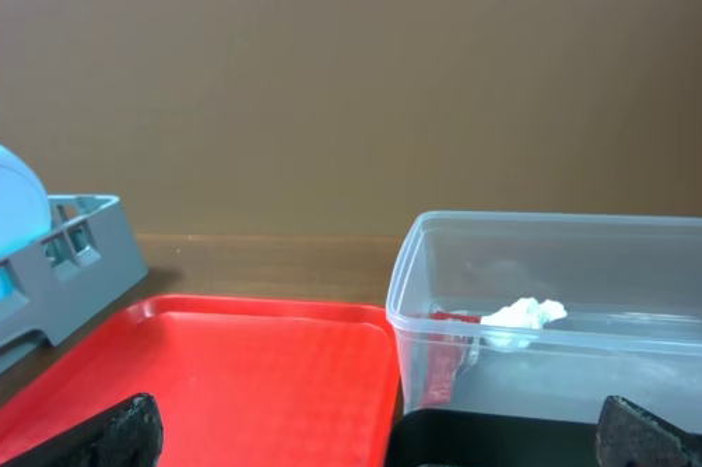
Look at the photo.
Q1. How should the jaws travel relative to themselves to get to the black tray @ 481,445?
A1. Should be 2.6 inches right, 6.4 inches down and 5.5 inches forward.

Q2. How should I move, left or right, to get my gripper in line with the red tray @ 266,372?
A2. left

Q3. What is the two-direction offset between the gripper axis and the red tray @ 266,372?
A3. Aligning the claw with the red tray @ 266,372 in the gripper frame takes 3.9 inches left and 7.3 inches down.

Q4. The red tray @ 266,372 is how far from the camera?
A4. The camera is 15.3 inches from the red tray @ 266,372.

